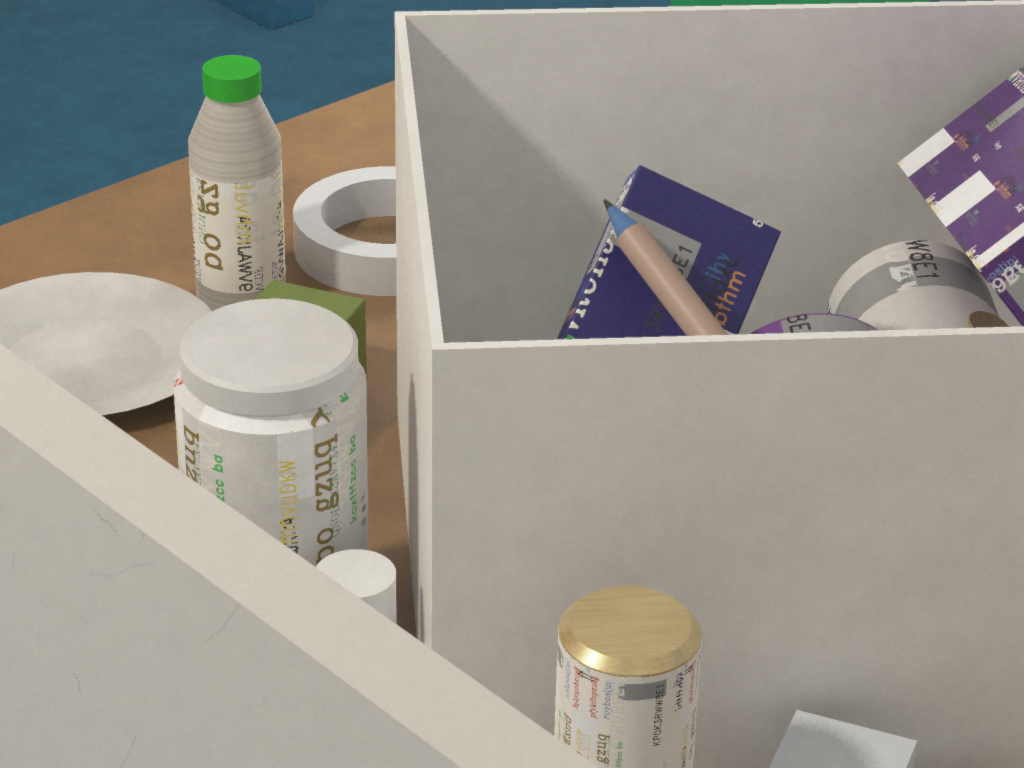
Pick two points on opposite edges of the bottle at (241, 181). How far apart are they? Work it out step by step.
Physical size ≈ 4.7 cm
Opposite edges: (190, 184), (281, 180)
Size in pixels = √((281 - 190)² + (184 - 180)²) = 91 px
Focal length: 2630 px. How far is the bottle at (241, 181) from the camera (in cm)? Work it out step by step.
Distance from the camera = focal length · physical size / size in pixels = 2630 · 4.7 / 91 = 135.8 cm
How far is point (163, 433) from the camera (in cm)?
131.4
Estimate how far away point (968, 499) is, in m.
1.021
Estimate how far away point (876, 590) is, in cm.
104.1
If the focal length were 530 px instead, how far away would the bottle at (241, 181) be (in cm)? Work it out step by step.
Distance from the camera = focal length · physical size / size in pixels = 530 · 4.7 / 91 = 27.4 cm
